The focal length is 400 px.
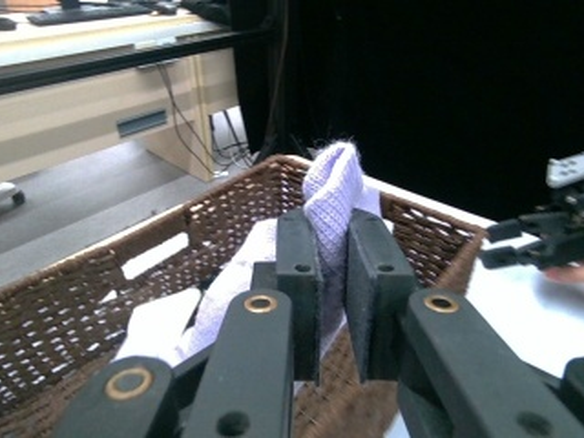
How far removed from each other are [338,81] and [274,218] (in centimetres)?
106.1

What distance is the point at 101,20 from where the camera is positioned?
55.45 inches

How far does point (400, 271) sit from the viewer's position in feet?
0.257

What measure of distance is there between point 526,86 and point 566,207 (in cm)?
72.5

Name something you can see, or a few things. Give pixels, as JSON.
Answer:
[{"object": "lilac cloth", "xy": [334, 187]}]

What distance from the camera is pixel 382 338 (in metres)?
0.080

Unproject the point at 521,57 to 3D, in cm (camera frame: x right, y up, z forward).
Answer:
(55.4, 39.1, 96.1)

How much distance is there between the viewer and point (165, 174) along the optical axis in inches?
79.78

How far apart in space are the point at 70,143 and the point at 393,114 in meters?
1.164

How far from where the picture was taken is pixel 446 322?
0.212 feet

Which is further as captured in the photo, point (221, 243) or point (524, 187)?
point (524, 187)

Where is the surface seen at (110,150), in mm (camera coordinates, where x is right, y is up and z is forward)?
(-1056, 398, 2265)

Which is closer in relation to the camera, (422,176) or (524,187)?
(524,187)

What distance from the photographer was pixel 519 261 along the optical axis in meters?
0.434

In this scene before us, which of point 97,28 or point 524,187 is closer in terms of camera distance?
point 524,187

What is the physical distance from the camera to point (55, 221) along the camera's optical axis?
1673mm

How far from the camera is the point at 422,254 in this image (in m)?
0.418

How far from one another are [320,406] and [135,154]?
2.153m
